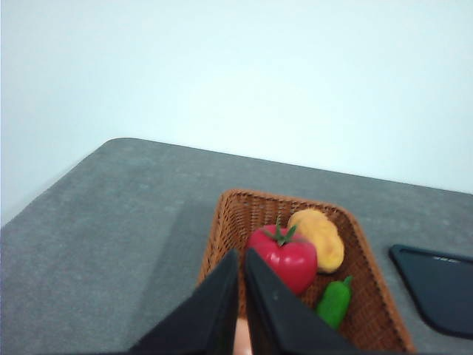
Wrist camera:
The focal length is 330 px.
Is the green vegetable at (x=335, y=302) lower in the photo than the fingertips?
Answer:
Yep
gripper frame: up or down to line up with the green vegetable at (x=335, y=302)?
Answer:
down
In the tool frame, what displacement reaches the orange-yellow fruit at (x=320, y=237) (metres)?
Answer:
0.097 right, 0.145 down, 0.261 forward
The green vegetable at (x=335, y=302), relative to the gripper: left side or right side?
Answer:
right
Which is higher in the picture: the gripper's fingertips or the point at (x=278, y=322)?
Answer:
The gripper's fingertips
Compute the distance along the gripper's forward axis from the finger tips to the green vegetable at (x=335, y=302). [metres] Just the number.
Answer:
0.182
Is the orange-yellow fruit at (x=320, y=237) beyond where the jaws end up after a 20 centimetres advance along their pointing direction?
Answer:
Yep
